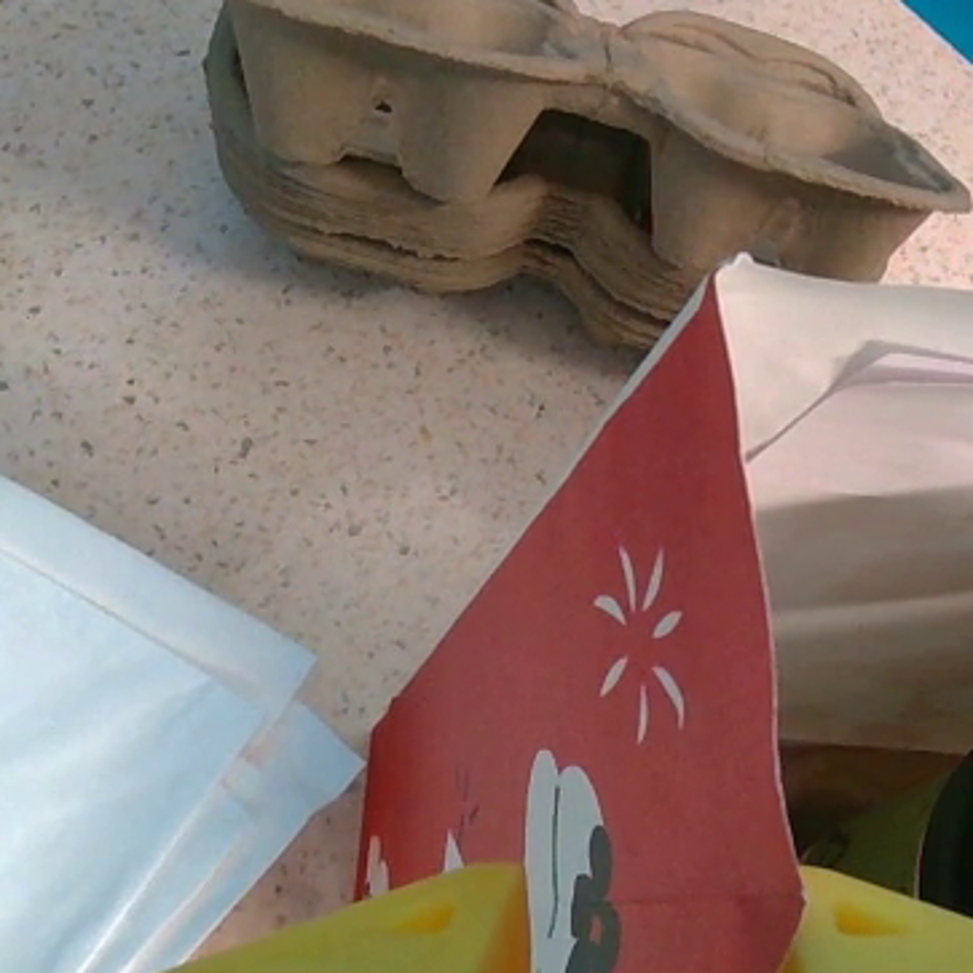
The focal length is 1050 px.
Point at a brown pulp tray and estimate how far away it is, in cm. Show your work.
Position in the image: (435, 127)
Edges: (215, 34), (889, 259)
Apparent span = sqrt((889 - 215)^2 + (259 - 34)^2) = 711 px
Real span ≈ 19.5 cm
Depth = focal length * real span / apparent span = 1050 * 19.5 / 711 = 28.8 cm
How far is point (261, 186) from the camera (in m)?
0.298
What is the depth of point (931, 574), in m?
0.179
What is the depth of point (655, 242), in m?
0.297
